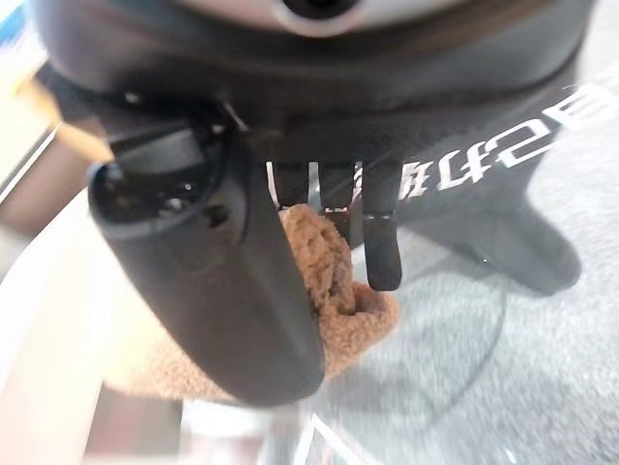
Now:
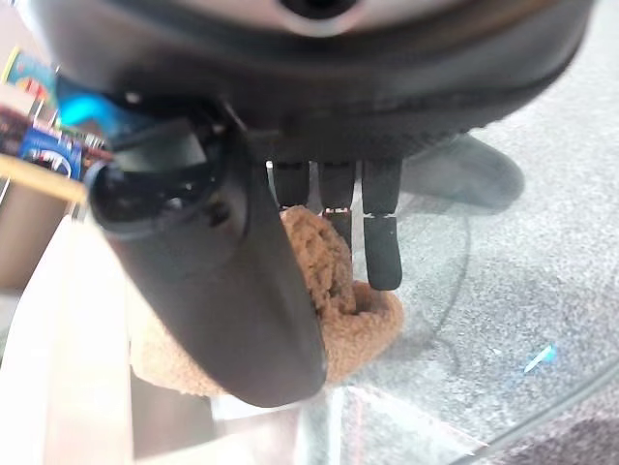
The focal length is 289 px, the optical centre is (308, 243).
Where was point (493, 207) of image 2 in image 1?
[537, 289]
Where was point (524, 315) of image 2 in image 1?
[550, 422]
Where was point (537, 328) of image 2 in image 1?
[562, 443]
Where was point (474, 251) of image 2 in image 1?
[506, 332]
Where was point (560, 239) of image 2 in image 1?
[606, 346]
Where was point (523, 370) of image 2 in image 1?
out of view
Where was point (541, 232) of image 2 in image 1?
[585, 332]
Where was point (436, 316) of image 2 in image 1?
[448, 392]
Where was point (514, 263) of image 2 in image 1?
[548, 359]
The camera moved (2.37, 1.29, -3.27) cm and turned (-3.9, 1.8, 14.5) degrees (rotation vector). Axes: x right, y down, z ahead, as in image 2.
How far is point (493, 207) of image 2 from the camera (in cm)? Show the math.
Match in image 1: (537, 289)
Lens distortion: small
With the camera's turn undone = (537, 289) rotated by (3.9, -1.8, -14.5) degrees = (524, 212)
Shift in x = 524 - 493 = 31 px
Pixels from centre = 524 - 308 = 216 px
Depth = (focal length * move right - pixels from centre * move ahead) / shift = (289 * 2.37 - 216 * (-3.27)) / 31 = (684.93 - (-706.32)) / 31 = 1391.25 / 31 = 44.9 cm
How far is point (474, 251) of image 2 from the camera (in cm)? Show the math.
Match in image 1: (506, 332)
Lens distortion: small
With the camera's turn undone = (506, 332) rotated by (3.9, -1.8, -14.5) degrees = (504, 260)
Shift in x = 504 - 474 = 30 px
Pixels from centre = 504 - 308 = 196 px
Depth = (focal length * move right - pixels from centre * move ahead) / shift = (289 * 2.37 - 196 * (-3.27)) / 30 = (684.93 - (-640.92)) / 30 = 1325.85 / 30 = 44.2 cm
